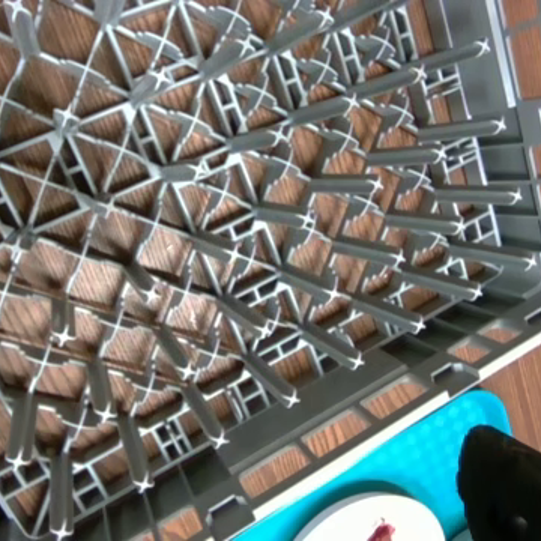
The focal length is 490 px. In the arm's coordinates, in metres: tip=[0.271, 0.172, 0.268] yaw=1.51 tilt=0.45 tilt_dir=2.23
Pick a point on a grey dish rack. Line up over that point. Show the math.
Grey dish rack: at (508, 220)
Spot straight below the gripper: (99, 260)
Error right in the image ~ 0.344 m
Error up in the image ~ 0.025 m
Image right, in the arm's axes = (cos(yaw), sin(yaw)) = (cos(1.51), sin(1.51)) = (0.061, 0.998)
Image up, in the arm's axes = (-sin(yaw), cos(yaw)) = (-0.998, 0.061)
Move = error right * image right + error up * image up = 0.344 * (0.061, 0.998) + 0.025 * (-0.998, 0.061) = (-0.004, 0.345) m
Goal = tip + move = (0.271, 0.172) + (-0.004, 0.345) = (0.267, 0.517) m
Distance to move = sqrt((-0.004)**2 + 0.345**2) = 0.345 m
Lined up already (within 0.02 m)? 0.345 >= 0.02, so no
